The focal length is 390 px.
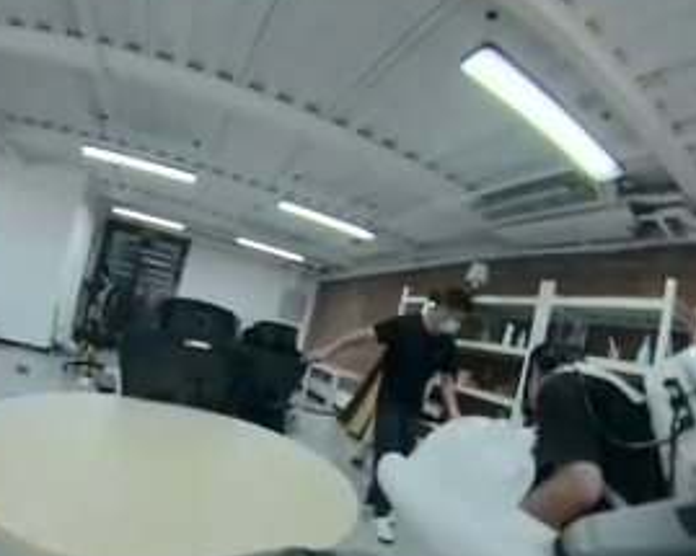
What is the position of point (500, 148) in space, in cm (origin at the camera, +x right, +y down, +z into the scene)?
(106.5, -92.3, 271.4)

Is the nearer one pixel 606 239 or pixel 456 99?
pixel 456 99

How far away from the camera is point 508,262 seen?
3837mm

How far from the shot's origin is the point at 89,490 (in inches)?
18.08

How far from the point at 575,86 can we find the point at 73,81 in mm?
3379

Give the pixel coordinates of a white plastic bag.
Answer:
(505, 492)

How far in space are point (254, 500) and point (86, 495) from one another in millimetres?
293

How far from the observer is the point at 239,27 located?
6.673ft

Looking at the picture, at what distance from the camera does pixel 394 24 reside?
186.9 centimetres

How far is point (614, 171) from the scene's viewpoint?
1.905m

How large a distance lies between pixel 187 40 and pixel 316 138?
42.96 inches

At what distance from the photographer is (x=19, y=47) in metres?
1.946

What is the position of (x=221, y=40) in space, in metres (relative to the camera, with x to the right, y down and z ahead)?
(-0.706, -1.445, 2.156)

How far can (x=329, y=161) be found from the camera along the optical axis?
11.470ft

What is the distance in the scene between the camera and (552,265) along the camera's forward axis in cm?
335.1

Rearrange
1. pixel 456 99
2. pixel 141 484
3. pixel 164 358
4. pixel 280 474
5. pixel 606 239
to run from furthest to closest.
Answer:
pixel 606 239
pixel 456 99
pixel 164 358
pixel 280 474
pixel 141 484

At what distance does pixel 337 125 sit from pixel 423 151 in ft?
2.194

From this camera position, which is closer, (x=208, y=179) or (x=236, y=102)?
(x=236, y=102)
